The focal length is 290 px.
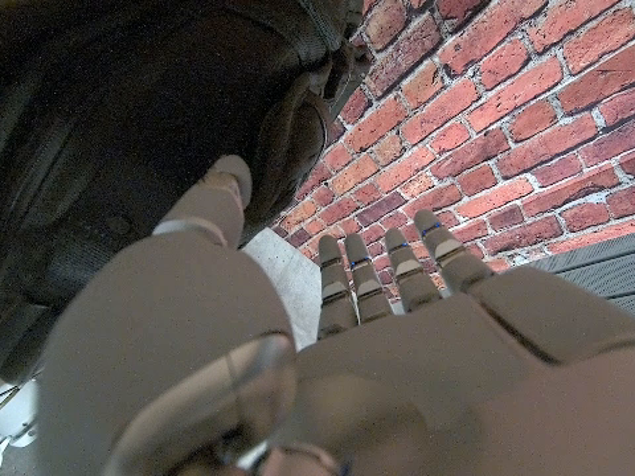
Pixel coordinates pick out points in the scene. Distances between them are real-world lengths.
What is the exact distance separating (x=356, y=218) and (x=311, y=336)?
0.573 metres

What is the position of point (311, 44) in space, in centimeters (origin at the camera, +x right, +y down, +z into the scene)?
(-0.4, -13.8, 23.3)

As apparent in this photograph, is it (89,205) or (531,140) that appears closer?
(89,205)

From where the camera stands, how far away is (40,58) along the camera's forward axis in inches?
5.85

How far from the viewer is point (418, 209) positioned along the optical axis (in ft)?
2.889

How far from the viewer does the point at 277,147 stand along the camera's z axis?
162 millimetres

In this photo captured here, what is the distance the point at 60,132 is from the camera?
15.3cm

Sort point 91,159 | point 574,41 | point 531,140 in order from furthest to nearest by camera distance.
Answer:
point 531,140 > point 574,41 > point 91,159

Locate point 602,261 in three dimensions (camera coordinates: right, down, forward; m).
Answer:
(1.346, 0.101, 1.297)

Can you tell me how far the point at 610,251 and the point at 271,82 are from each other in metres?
1.795

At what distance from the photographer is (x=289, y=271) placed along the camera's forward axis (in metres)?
1.328

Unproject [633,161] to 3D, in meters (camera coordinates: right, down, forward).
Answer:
(0.663, -0.147, 0.578)

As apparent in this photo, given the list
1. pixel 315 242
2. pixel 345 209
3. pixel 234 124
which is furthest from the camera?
pixel 315 242

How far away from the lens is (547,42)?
1.686ft

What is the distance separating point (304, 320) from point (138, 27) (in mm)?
1216

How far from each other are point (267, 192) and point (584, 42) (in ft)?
2.195

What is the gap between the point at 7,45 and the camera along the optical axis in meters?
0.145

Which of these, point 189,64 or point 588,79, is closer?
point 189,64

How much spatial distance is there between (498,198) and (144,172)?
2.665 ft

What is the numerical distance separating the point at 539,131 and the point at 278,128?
2.258 ft

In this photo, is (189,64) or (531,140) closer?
(189,64)

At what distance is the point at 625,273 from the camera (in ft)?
3.894

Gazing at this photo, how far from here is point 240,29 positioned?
0.199 m
